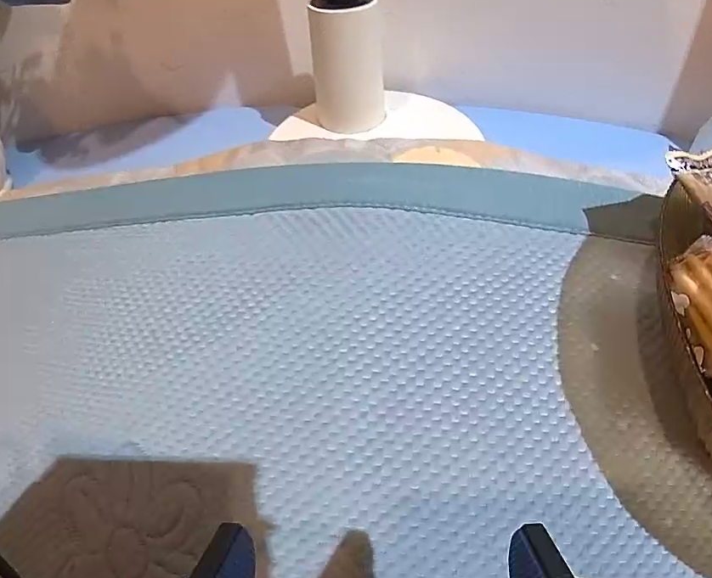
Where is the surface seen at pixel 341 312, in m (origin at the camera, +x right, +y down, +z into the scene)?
(-0.008, 0.012, 0.274)

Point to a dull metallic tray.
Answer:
(678, 342)

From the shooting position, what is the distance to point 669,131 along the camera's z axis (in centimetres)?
39.1

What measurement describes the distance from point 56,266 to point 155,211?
0.264 feet

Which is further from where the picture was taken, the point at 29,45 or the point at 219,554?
the point at 29,45

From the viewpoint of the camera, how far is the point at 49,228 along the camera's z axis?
34.5 cm

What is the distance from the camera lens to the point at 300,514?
0.211m

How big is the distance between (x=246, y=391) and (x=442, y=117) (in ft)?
0.822

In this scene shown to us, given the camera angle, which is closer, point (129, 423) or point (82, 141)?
point (129, 423)

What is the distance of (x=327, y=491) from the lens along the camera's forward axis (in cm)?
21.7

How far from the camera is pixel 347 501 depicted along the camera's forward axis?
0.699ft

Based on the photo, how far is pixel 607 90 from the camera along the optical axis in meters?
0.378

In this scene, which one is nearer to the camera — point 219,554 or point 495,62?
point 219,554

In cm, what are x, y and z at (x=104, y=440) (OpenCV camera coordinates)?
(-13.2, 7.3, 23.9)

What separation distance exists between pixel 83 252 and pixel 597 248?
1.091 feet

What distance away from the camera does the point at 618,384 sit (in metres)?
0.237

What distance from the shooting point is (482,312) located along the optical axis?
0.270 m

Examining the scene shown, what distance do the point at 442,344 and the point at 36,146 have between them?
0.472 m
